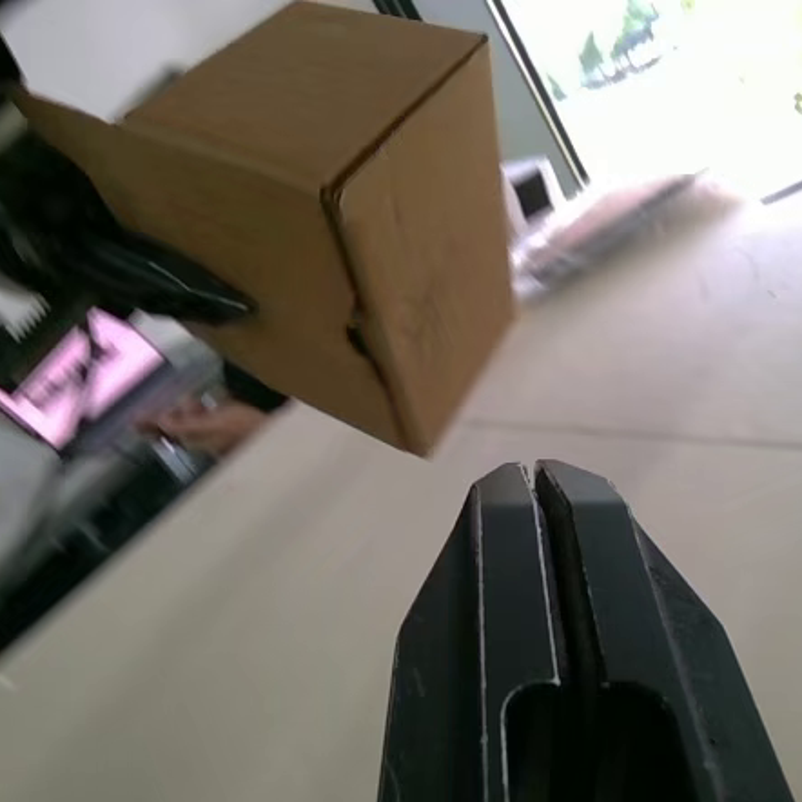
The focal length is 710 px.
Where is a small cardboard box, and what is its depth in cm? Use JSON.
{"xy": [320, 162], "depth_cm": 15.7}
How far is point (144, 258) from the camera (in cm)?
21.1
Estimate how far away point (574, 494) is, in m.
0.081
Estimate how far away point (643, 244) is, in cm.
55.5
